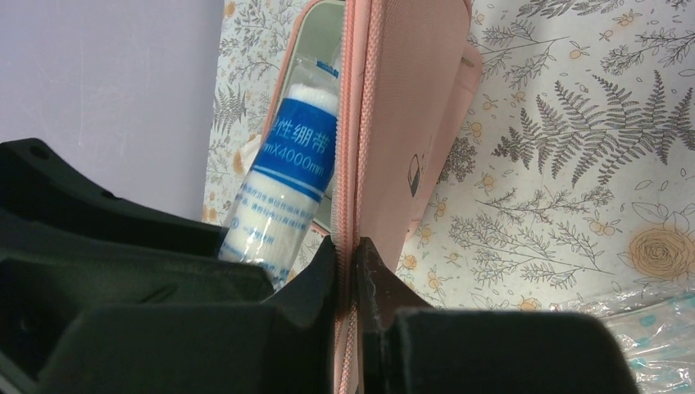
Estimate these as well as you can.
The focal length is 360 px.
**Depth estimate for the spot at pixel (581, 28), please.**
323 millimeters

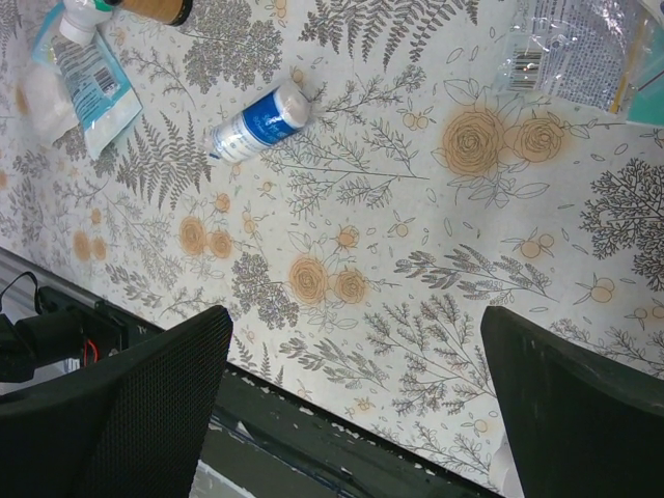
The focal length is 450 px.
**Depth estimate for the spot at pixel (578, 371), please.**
83 millimeters

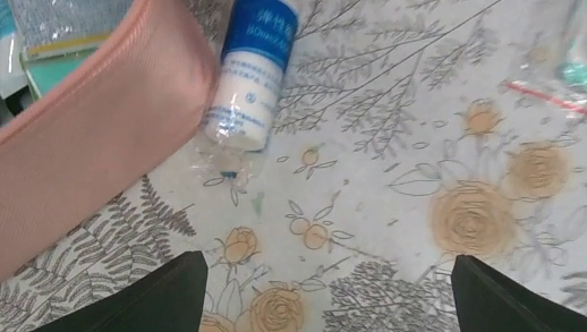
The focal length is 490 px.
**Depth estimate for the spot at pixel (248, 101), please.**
242 millimeters

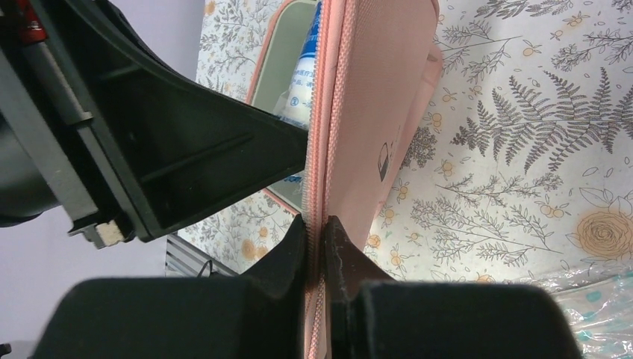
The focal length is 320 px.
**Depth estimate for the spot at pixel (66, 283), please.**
643 millimeters

